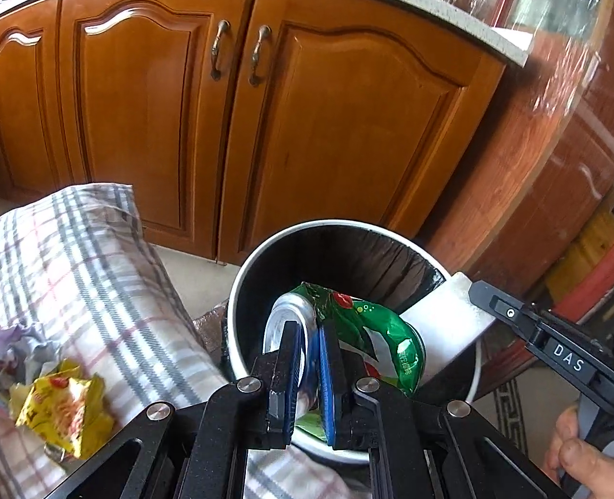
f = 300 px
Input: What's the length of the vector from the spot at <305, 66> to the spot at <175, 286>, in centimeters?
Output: 60.7cm.
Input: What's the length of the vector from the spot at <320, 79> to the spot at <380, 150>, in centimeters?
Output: 17.6cm.
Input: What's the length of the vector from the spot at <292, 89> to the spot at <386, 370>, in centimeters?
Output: 48.4cm.
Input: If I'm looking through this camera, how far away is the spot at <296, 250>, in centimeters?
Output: 26.5cm.
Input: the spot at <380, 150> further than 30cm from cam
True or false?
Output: True.
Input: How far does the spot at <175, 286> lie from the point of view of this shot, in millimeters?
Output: 726mm.
